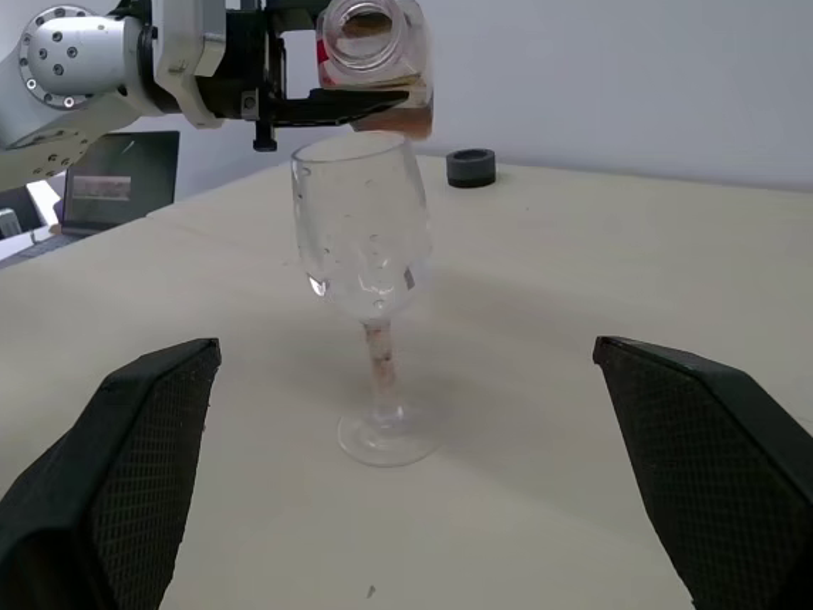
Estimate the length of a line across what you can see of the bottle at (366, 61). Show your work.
Real span ≈ 5.7 cm
Edge pixels: (319, 61), (429, 61)
Span in the image = 429 - 319 = 110 px
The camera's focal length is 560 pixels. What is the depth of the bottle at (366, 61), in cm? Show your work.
Distance = focal length * real span / span in the image = 560 * 5.7 / 110 = 29.0 cm
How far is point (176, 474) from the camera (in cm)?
7.9
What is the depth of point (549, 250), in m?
0.49
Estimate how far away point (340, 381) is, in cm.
37.0
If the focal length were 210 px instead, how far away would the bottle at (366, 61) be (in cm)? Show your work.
Distance = focal length * real span / span in the image = 210 * 5.7 / 110 = 10.9 cm
